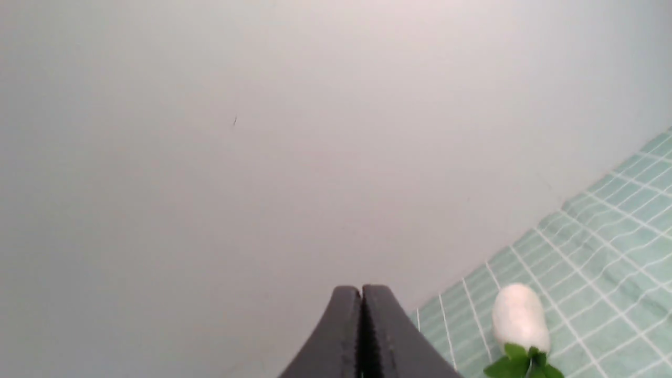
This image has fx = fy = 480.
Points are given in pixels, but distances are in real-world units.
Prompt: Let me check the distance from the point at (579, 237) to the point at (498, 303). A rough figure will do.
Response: roughly 8 inches

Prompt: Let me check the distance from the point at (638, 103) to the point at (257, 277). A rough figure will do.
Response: roughly 24 inches

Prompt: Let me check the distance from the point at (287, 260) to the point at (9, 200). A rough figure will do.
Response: roughly 15 inches

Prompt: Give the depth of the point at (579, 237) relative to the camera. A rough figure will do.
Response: Looks like 26 inches.

